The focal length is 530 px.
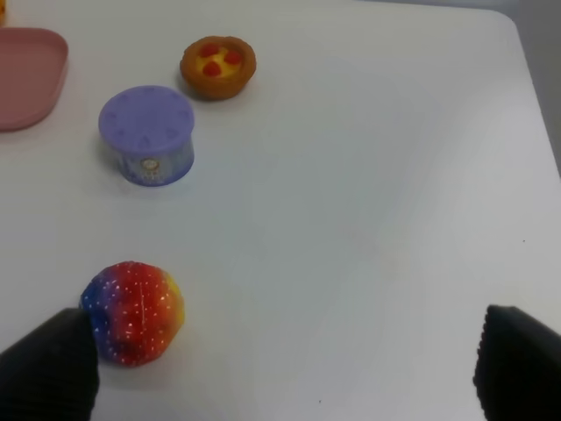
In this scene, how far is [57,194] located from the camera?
467 mm

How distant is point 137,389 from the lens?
0.368m

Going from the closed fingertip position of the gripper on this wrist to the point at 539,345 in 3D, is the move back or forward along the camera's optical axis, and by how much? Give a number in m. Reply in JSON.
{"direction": "back", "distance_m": 0.022}

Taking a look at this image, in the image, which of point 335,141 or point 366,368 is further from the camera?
point 335,141

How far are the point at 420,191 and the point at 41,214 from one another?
32.9 cm

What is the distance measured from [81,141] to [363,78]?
11.50 inches

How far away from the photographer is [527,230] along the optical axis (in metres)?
0.447

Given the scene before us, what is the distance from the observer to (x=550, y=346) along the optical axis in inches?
3.83

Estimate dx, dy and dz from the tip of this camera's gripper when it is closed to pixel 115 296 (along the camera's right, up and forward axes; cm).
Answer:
(-10.9, -2.2, 22.1)

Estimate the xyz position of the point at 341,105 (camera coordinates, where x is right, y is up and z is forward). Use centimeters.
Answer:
(6.4, 11.0, 53.6)

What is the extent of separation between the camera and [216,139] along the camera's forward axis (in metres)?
0.507

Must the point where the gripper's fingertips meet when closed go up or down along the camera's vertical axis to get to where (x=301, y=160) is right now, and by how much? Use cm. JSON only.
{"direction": "up", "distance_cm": 8.0}

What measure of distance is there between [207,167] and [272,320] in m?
0.163

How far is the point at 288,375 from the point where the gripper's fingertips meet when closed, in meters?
0.267

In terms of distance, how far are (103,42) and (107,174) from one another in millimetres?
193

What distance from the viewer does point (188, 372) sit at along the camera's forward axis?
1.231 ft

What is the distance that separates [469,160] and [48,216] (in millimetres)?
379

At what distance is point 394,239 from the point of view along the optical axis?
44.2 centimetres

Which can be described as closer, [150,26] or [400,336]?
[400,336]

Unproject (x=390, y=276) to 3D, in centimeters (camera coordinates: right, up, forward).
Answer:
(8.9, -5.0, 42.1)

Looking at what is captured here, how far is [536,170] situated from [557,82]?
14.1 centimetres

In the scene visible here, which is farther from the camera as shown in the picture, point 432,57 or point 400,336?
point 432,57

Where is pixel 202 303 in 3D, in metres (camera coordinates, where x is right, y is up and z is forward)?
(-0.058, -0.069, 0.407)

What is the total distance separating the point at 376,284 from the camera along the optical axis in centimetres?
41.7

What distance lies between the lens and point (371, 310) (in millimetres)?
403
